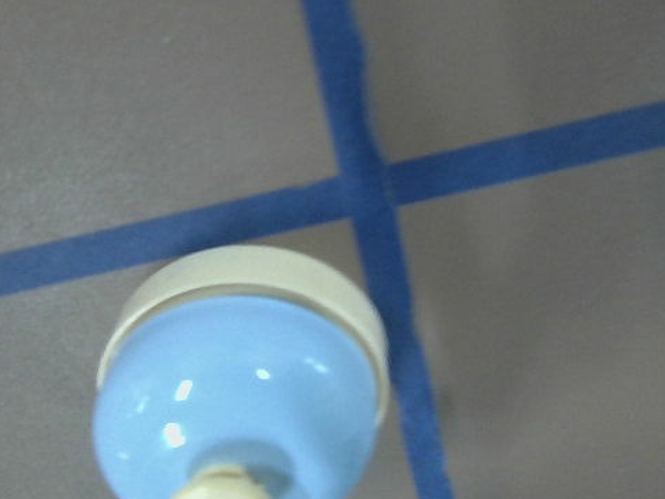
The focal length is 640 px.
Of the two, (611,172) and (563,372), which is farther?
(563,372)

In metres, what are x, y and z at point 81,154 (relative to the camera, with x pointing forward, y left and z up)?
(0.154, 0.059, 0.022)

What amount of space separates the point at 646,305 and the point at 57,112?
0.155 metres

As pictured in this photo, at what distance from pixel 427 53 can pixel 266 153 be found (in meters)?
0.044

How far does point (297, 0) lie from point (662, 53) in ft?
0.276

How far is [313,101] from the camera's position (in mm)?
148

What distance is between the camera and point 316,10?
0.139 metres

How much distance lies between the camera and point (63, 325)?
0.176 meters

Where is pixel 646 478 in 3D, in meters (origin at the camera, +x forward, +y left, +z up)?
(0.191, -0.095, -0.069)

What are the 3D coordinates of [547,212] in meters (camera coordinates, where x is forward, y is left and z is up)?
(0.158, -0.054, 0.009)

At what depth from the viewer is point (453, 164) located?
153 millimetres

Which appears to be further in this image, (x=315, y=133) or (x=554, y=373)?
(x=554, y=373)

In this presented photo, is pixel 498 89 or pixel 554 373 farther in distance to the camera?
pixel 554 373

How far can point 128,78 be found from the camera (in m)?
0.146

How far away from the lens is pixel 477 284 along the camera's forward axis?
6.54 inches

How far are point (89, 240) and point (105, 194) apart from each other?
1.4 cm

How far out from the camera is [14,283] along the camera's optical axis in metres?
0.170

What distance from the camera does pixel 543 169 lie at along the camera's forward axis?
153mm

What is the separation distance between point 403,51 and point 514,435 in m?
0.114

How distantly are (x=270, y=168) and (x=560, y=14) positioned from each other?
7.5 centimetres

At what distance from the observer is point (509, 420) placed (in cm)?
18.4
